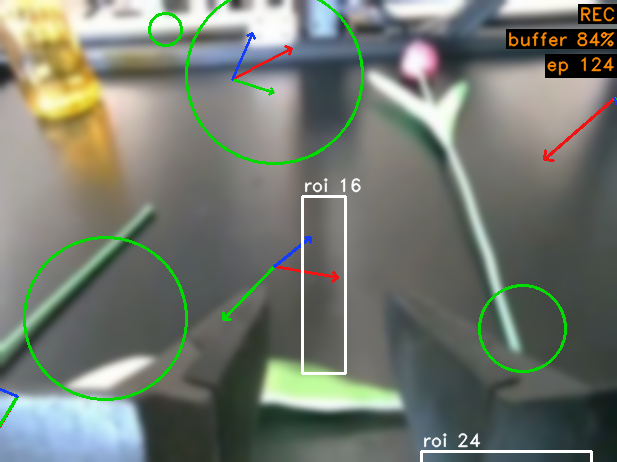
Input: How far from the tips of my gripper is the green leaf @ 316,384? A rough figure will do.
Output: approx. 7 cm
